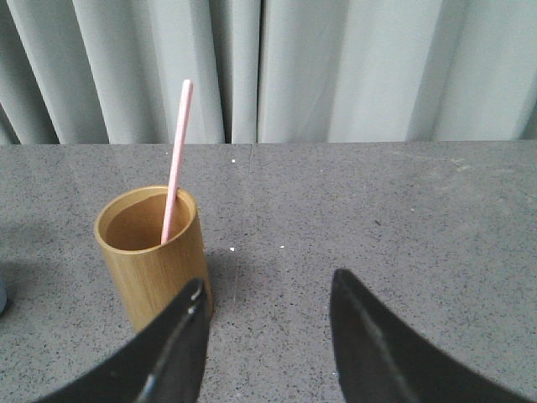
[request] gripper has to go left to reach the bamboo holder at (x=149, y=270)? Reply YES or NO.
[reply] YES
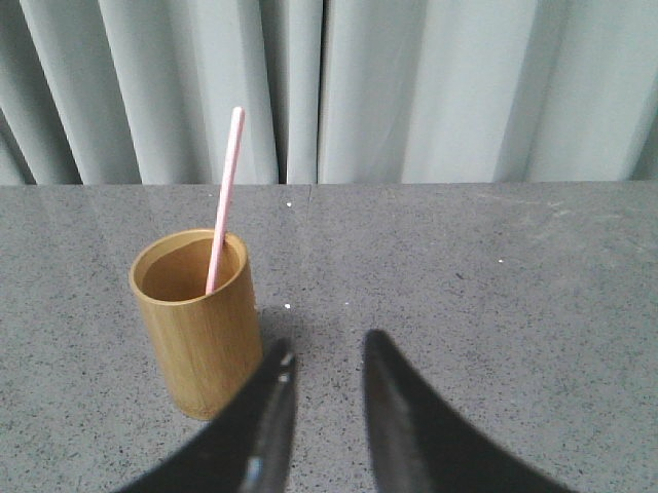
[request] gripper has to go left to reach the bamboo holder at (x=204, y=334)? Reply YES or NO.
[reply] YES
